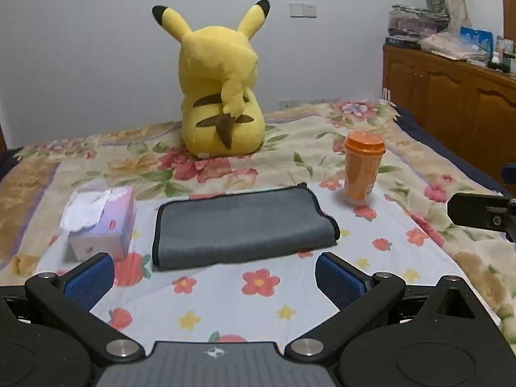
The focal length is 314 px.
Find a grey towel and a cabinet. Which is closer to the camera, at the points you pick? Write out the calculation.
Grey towel: at (240, 225), depth ≈ 54.6 cm
Cabinet: at (467, 101), depth ≈ 115.8 cm
Comparison: 54.6 < 115.8
Closer to the camera: grey towel
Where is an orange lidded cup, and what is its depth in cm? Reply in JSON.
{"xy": [361, 167], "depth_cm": 55.2}
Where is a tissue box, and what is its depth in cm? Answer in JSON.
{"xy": [100, 224], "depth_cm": 49.0}
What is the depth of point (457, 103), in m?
1.24
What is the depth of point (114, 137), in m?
1.09
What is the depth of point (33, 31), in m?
1.48
